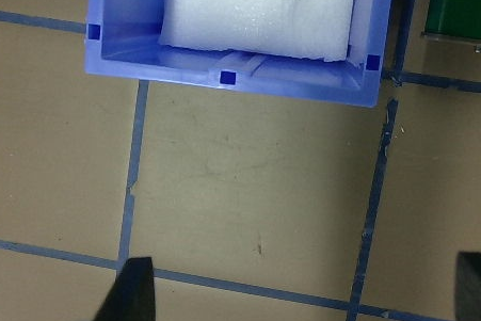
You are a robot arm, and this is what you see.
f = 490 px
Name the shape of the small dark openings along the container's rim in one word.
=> Square
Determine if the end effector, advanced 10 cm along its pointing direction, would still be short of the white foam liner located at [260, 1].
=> Yes
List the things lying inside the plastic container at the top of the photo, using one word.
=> Foam
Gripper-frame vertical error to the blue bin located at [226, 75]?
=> Up: 4.7 cm
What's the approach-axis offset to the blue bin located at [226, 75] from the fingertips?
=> Approx. 17.9 cm
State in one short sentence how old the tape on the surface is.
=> I can't tell the tape's age from the photo.
